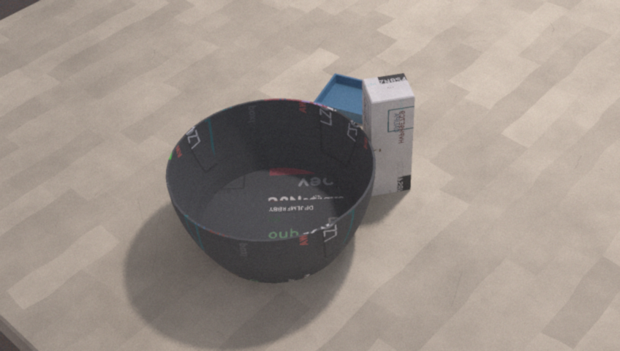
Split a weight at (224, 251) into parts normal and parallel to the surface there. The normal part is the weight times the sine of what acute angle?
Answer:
10°
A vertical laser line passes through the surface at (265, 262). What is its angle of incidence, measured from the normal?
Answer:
77°
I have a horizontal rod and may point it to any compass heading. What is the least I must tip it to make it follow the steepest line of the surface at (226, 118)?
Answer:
85°
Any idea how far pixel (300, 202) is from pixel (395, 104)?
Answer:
4 inches
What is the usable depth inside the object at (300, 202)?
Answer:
2 inches
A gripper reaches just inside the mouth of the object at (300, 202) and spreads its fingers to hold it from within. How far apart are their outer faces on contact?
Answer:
6 inches
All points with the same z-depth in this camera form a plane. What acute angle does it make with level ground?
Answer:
47°
